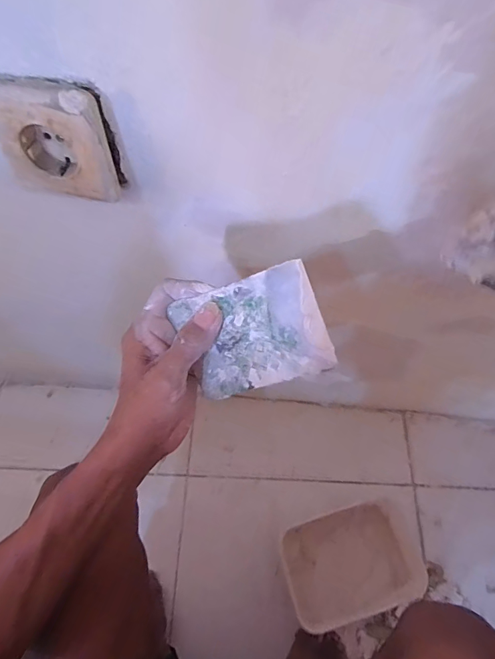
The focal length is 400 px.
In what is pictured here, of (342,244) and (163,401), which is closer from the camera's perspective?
(163,401)

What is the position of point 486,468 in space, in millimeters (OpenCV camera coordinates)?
(423, 247, 706)

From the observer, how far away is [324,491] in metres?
0.675

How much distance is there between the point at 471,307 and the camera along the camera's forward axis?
427 mm

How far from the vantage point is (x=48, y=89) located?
0.243m

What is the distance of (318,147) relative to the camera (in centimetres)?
27.6

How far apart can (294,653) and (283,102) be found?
71.8cm

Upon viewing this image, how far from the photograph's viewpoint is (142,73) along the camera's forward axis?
244 millimetres

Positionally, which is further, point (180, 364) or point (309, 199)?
point (309, 199)

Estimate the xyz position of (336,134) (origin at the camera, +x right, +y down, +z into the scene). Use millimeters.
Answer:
(59, -131, 267)

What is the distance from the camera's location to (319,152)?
28.0 centimetres

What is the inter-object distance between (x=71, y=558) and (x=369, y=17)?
15.64 inches

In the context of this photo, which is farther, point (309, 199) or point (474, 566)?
point (474, 566)

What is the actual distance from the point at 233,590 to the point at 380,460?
13.24 inches

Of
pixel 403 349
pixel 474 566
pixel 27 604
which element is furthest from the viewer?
pixel 474 566

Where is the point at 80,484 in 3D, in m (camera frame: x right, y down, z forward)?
(-0.118, 0.110, 0.282)

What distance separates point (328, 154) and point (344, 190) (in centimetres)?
3.5

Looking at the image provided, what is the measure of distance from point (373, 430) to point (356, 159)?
60.0 centimetres

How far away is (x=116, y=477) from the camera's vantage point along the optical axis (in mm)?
290

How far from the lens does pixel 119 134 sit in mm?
277

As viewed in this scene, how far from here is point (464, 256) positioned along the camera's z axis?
26.6 centimetres

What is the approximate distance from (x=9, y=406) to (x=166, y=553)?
0.424m

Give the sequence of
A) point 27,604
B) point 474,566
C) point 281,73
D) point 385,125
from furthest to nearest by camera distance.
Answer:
point 474,566
point 27,604
point 385,125
point 281,73
